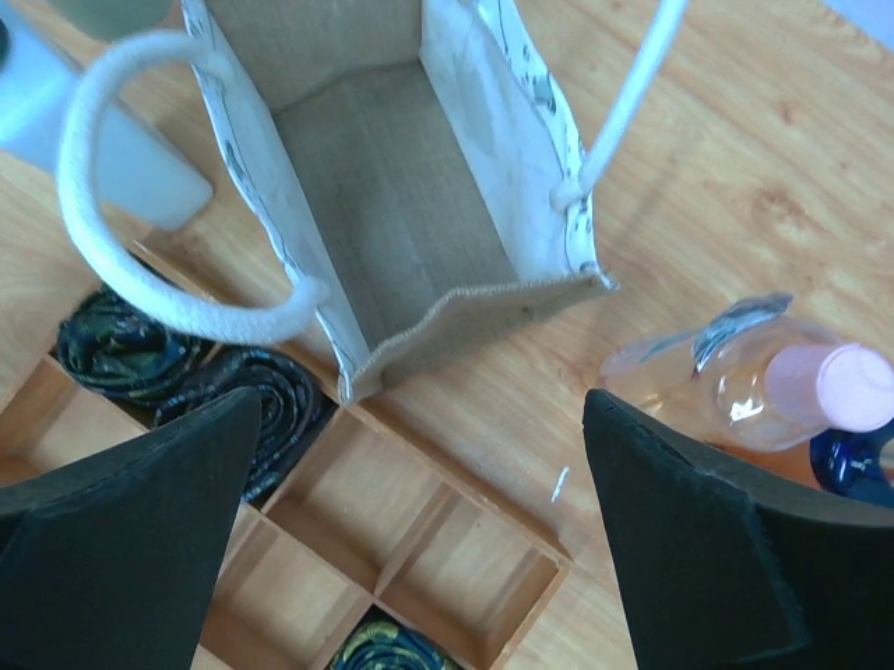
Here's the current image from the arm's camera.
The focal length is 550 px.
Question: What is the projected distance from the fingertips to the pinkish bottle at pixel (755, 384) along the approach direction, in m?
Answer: It's 0.039 m.

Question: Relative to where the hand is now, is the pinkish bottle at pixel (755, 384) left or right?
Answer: That's right.

